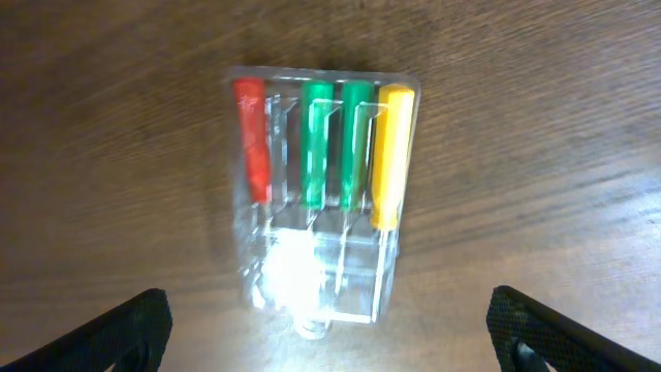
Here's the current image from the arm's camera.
Query: How far back from the lens is the point at <221, 310> (cm)? Roughly is fine. Format: JSON
Result: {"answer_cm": 19}
Query: Estimate the camera's range to the point at <276, 301>. Report lengths in cm. Roughly is fine. Format: JSON
Result: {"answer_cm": 18}
Query: What distance is the point at <344, 194> from the camera at (cm)? Roughly is fine. Format: JSON
Result: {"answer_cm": 14}
Query: Tell me the distance from the camera to the point at <222, 206>. Report lengths in cm. Roughly is fine. Format: JSON
Result: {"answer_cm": 17}
Query: Does the camera see the point at <631, 156> at a greater distance than the point at <380, 285>? Format: JSON
Result: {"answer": false}
Query: Checking: how far is the point at <425, 330> from my camera right now (cm)? Roughly is fine. Format: JSON
Result: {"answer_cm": 18}
